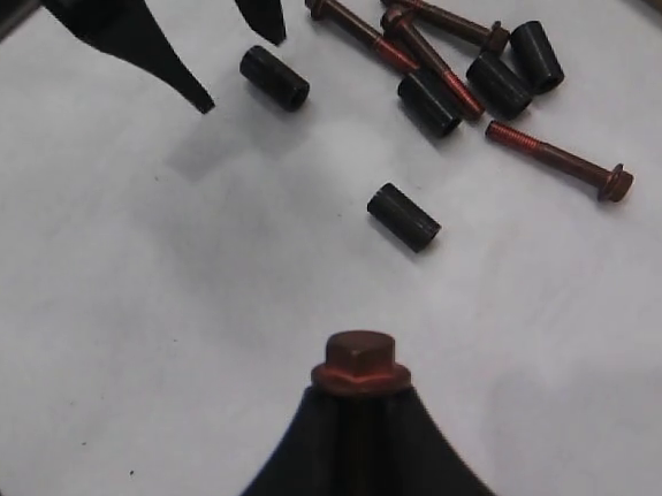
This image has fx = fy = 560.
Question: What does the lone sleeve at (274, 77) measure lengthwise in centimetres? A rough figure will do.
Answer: about 4 cm

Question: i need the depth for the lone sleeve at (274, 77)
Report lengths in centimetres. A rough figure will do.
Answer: about 28 cm

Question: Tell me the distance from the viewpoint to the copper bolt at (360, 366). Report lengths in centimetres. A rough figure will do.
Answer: about 10 cm

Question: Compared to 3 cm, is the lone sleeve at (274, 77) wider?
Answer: nope

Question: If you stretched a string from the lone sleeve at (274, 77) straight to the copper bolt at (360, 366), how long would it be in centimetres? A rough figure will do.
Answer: about 21 cm

